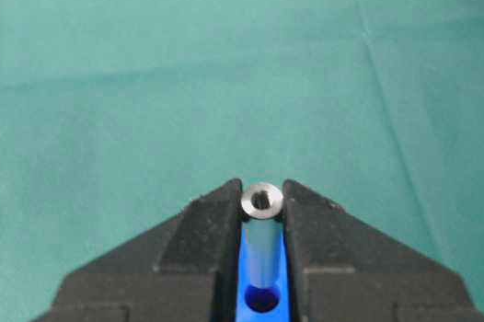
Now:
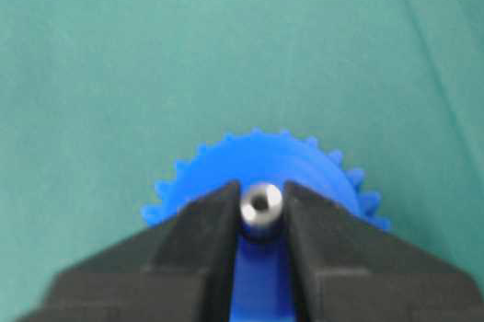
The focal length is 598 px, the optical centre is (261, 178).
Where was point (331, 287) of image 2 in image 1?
on the gripper
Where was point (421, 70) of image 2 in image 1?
[394, 166]
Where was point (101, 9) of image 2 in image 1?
[135, 110]
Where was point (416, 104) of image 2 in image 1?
[389, 194]
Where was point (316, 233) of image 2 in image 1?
on the gripper
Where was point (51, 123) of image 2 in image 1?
[92, 204]
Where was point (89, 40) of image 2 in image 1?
[124, 135]
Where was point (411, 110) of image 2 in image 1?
[385, 199]
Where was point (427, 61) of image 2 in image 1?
[399, 158]
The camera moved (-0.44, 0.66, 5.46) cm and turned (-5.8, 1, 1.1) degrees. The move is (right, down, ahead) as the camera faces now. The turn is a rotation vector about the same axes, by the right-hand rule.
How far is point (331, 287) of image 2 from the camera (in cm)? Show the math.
In image 1: it moves with the camera, so can't triangulate
Estimated depth ≈ 9.5 cm
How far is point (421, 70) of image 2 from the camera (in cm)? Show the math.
In image 1: (394, 166)
Lens distortion: small
Corrected for the turn = (394, 166) rotated by (5.8, -1, -1.1) degrees = (383, 103)
Disparity in x = 383 − 421 = -38 px
Pixels from centre = 383 − 261 = 122 px
Depth = (focal length × move right − pixels from centre × move ahead) ÷ disparity = (598 × (-0.44) − 122 × 5.46) ÷ (-38) = (-263.12 − 666.12) ÷ (-38) = -929.24 ÷ (-38) = 24.5 cm
